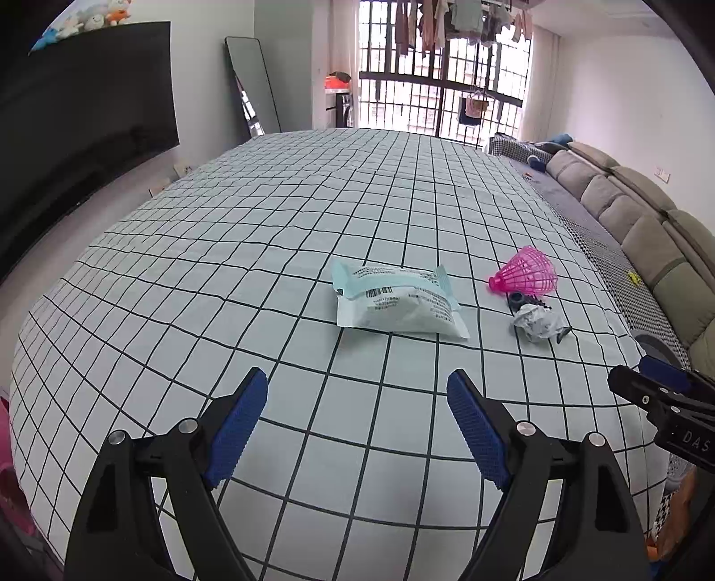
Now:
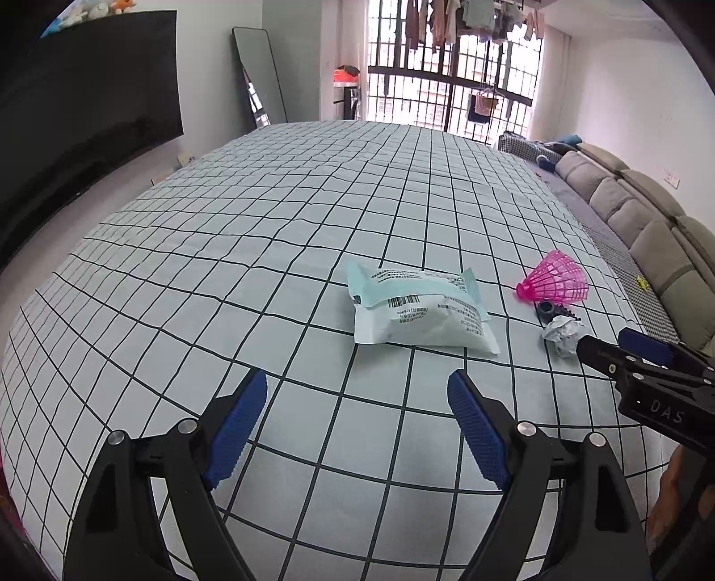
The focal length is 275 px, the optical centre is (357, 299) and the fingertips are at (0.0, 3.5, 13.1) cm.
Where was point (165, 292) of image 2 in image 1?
[173, 293]
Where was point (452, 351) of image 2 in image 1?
[426, 337]
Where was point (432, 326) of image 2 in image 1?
[404, 314]
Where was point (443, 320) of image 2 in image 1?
[414, 308]
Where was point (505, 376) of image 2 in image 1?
[475, 359]
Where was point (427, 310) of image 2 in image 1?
[399, 299]
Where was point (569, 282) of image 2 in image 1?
[538, 274]
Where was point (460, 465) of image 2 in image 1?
[432, 433]
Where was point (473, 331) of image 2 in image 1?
[443, 318]
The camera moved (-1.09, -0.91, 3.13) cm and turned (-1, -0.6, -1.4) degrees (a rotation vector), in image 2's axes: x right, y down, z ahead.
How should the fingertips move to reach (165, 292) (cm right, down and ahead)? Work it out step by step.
Match in image 1: (173, 293)
Lens distortion: noticeable, but triangulation still works here
Corrected for the turn = (173, 293) rotated by (1, 0.6, 1.4) degrees = (177, 284)
Disparity in x = 177 - 165 = 12 px
Pixels from centre = 177 - 357 = -180 px
Depth = (focal length * move right - pixels from centre * move ahead) / disparity = (275 * (-1.09) - (-180) * 3.13) / 12 = (-299.75 - (-563.4)) / 12 = 263.65 / 12 = 22.0 cm
Right of the camera: about -18.8 cm
Down from the camera: about -0.7 cm
Offset = (right, down, depth) - fingertips = (-18.8, -0.7, 22.0) - (0.0, 3.5, 13.1) = (-18.8, -4.2, 8.9) cm
Between the fingers? no
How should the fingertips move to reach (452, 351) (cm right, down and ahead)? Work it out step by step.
Match in image 1: (426, 337)
Lens distortion: too large to triangulate
Estimated depth: about 18.5 cm
Right of the camera: about 6.7 cm
Down from the camera: about 3.7 cm
Offset = (right, down, depth) - fingertips = (6.7, 3.7, 18.5) - (0.0, 3.5, 13.1) = (6.7, 0.2, 5.4) cm
Between the fingers? no
